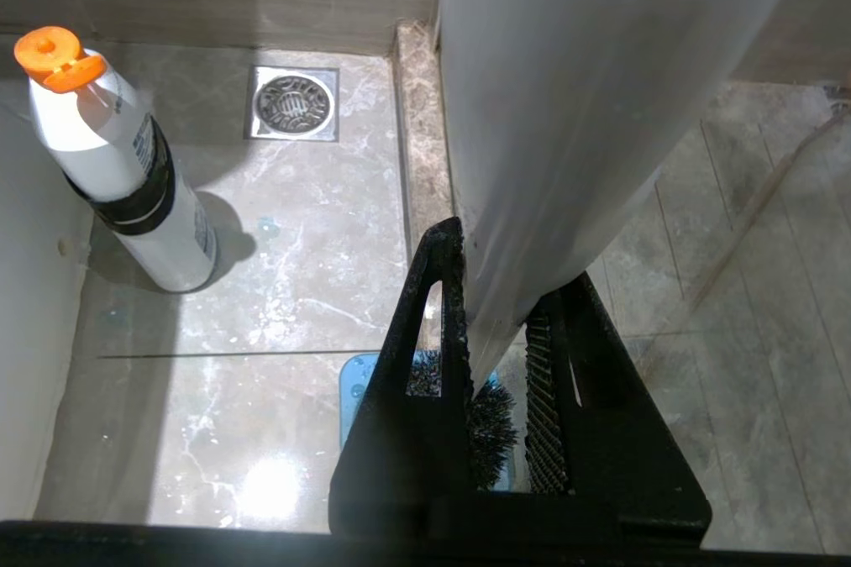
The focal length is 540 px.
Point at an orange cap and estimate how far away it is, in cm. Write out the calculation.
Pixel: (54, 60)
Edge pixels: (39, 83), (76, 37)
Span in the image = √((76 - 39)² + (83 - 37)²) = 59 px
Real span ≈ 3.2 cm
Depth = focal length · real span / span in the image = 540 · 3.2 / 59 = 29.3 cm
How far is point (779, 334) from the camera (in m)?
0.581
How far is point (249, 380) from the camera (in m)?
0.486
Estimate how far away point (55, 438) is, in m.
0.441
